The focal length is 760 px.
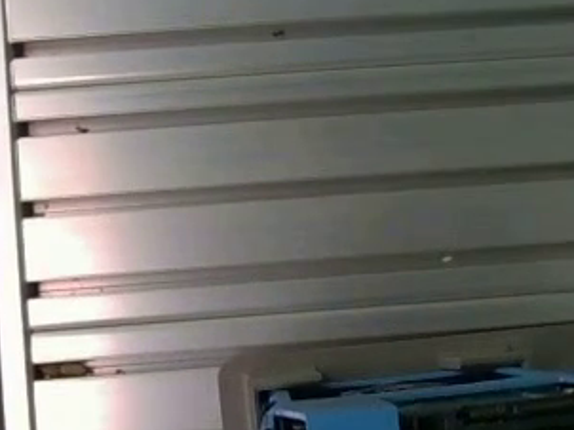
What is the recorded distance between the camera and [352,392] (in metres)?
0.321

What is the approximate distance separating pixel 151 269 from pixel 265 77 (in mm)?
112

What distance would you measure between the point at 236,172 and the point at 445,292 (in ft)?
0.392

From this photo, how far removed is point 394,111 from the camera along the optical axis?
1.281 ft

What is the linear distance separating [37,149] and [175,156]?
6.9cm

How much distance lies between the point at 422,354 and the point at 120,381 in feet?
0.487

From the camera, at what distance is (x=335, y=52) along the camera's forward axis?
15.45 inches

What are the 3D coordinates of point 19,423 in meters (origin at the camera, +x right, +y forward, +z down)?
(-0.130, 0.357, 0.101)

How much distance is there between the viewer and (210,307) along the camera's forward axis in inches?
14.58

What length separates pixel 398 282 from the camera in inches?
14.71

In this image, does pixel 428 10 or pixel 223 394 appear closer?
pixel 223 394

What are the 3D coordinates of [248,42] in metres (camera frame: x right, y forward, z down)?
(-0.020, 0.393, -0.085)

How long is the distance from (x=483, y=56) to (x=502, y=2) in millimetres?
29

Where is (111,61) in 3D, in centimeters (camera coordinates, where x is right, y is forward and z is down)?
(-8.8, 39.0, -7.5)

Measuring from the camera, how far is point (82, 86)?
1.273 ft

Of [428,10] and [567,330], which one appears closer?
[567,330]

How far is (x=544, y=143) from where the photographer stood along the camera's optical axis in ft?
1.266

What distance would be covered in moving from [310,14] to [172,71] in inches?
2.97

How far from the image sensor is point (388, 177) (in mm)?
383

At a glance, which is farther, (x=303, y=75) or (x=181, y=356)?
(x=303, y=75)

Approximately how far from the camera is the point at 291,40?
1.291 feet
